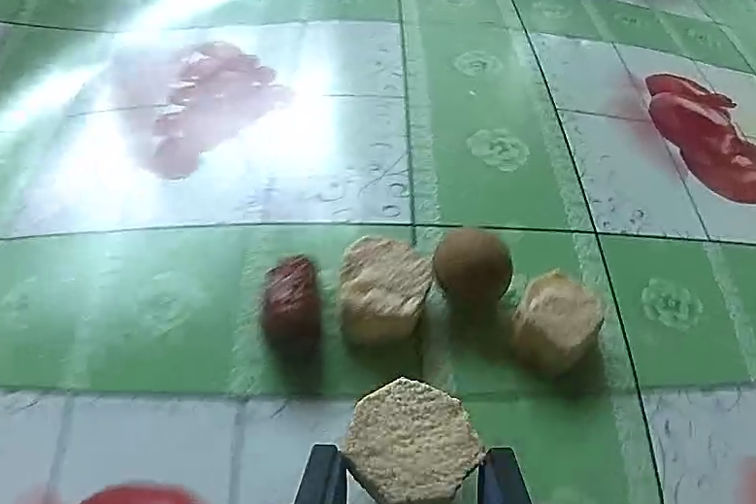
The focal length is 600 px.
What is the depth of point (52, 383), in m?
0.147
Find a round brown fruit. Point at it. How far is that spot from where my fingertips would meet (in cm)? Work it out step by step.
Where the fingertips would meet: pixel (407, 482), depth ≈ 13.1 cm
Round brown fruit: pixel (473, 263), depth ≈ 15.8 cm
Forward = object depth - fingertip depth = 15.8 - 13.1 = 2.7 cm
Right of the fingertips ≈ 1.7 cm
Down from the fingertips ≈ -5.1 cm
Straight-line distance = √(forward² + right² + down²) = √(2.7² + 1.7² + (-5.1)²) = 6.0 cm
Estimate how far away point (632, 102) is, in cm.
24.2
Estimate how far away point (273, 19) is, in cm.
25.7
